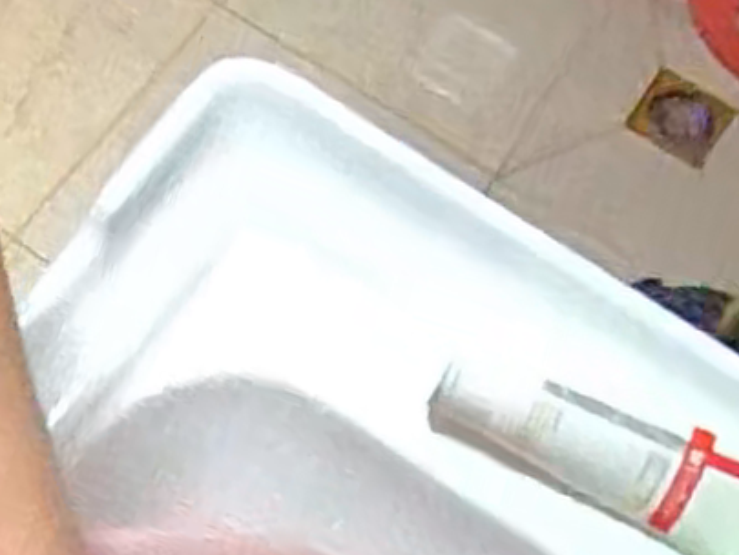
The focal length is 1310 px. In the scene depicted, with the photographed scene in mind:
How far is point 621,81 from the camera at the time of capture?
1.971m

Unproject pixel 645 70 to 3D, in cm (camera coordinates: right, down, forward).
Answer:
(39.3, -29.9, 193.5)

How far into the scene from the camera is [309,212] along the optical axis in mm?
612

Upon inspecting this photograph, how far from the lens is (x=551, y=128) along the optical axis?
2.046 meters

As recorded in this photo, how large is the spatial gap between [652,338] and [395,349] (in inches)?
4.52

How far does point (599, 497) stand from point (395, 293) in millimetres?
128

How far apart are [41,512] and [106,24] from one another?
1.414 m

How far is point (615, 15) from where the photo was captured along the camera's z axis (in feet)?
6.361

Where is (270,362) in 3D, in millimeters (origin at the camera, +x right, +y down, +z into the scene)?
(-46, 39, 606)

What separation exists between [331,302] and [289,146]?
0.246 feet

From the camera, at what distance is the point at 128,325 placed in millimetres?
604

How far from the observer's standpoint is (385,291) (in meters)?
0.610

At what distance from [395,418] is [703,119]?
1.381m

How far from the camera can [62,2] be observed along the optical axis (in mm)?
1673

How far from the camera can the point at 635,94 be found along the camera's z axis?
6.459ft

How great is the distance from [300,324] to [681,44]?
1.408 meters

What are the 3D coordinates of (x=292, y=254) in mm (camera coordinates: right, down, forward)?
(-36, -11, 610)

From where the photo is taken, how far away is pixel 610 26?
195.9cm
